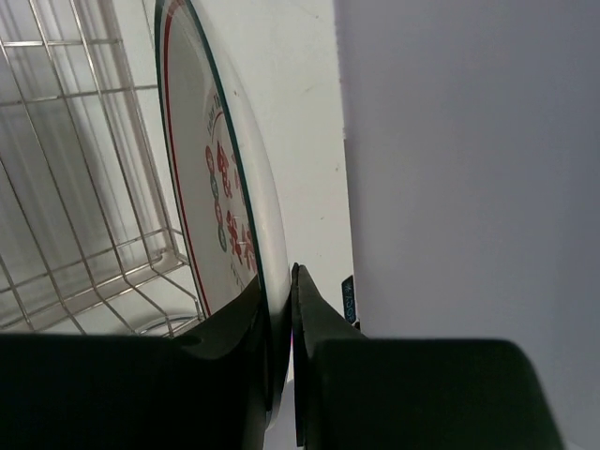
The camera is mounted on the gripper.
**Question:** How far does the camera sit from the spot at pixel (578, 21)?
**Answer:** approx. 34.6 cm

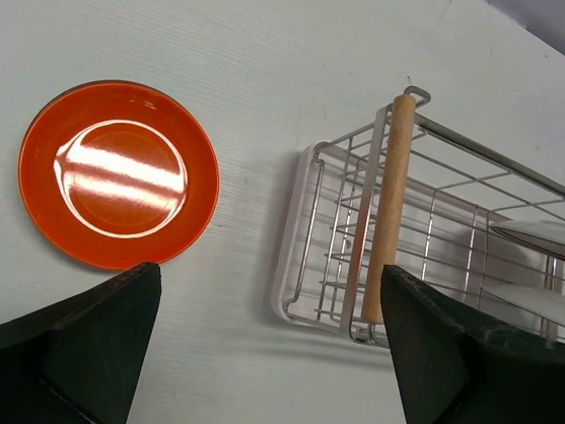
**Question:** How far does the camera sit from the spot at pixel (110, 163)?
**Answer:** approx. 33.4 cm

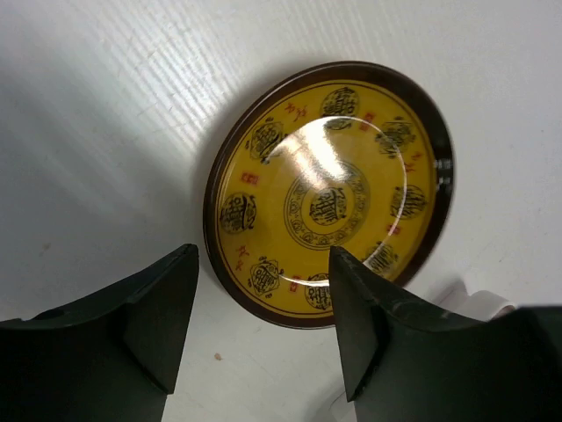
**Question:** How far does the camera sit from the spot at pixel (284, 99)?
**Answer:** approx. 16.4 cm

